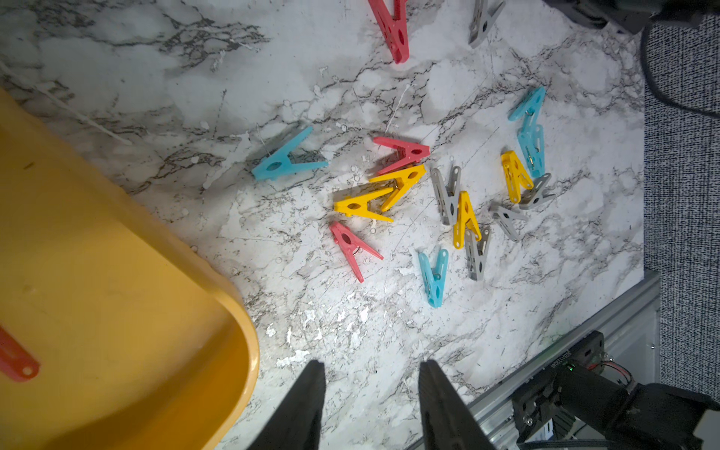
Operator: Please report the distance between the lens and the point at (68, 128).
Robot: Roughly 5.6 inches.
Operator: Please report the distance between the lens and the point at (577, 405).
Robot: Roughly 12.7 inches.
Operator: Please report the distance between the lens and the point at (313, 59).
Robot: Roughly 7.5 inches.
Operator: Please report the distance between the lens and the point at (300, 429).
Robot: Roughly 2.6 inches.
